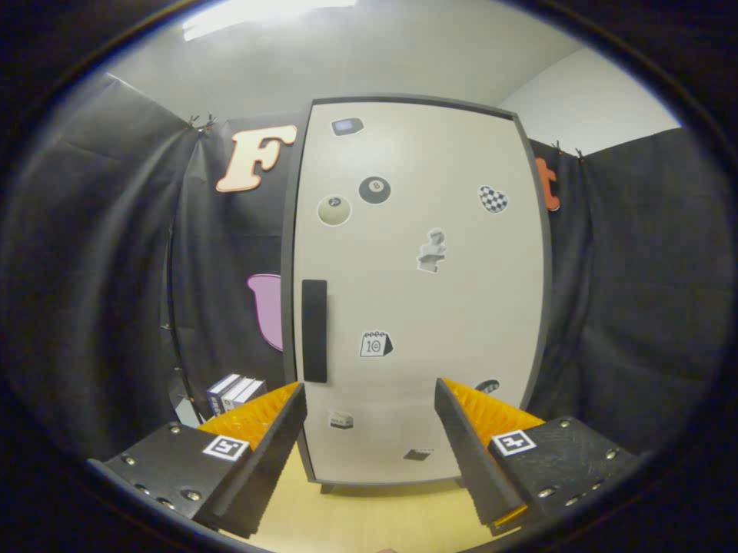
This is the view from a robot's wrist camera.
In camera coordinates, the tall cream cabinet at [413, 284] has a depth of 30.0 cm.
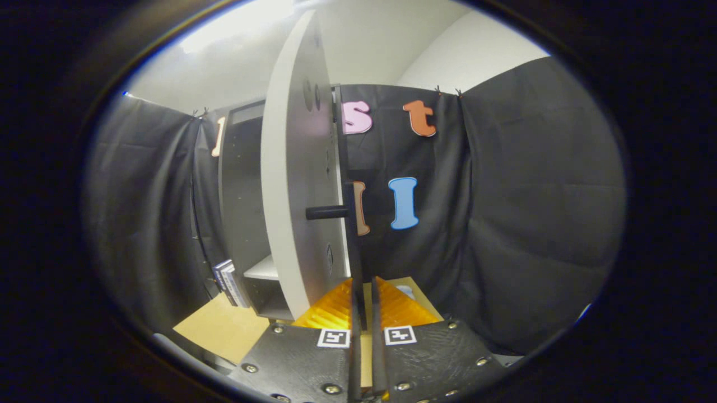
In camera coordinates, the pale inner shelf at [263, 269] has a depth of 51.9 cm.
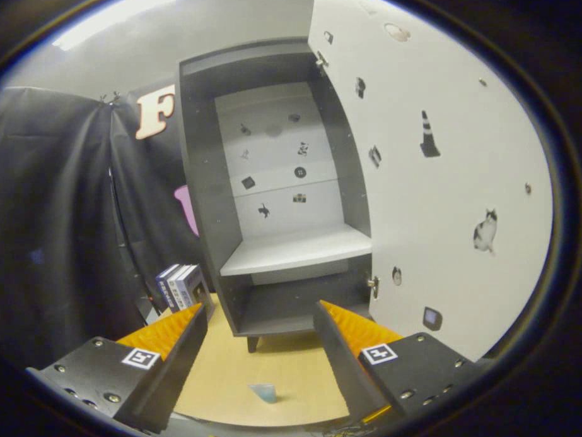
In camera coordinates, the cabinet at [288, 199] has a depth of 67.0 cm.
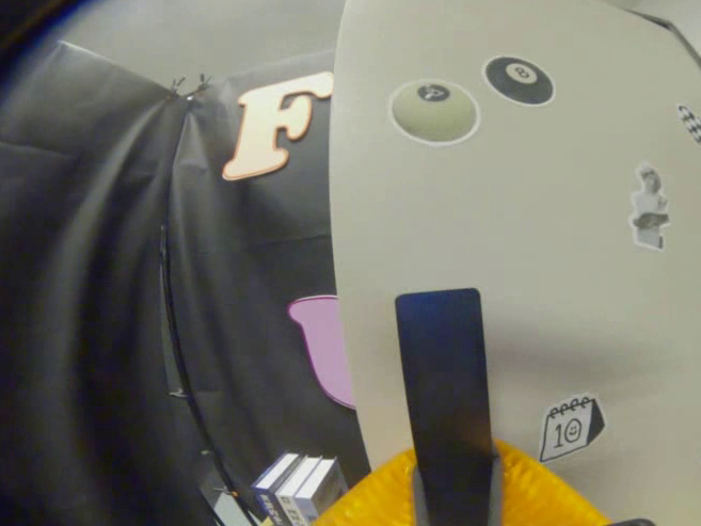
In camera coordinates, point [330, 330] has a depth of 70.3 cm.
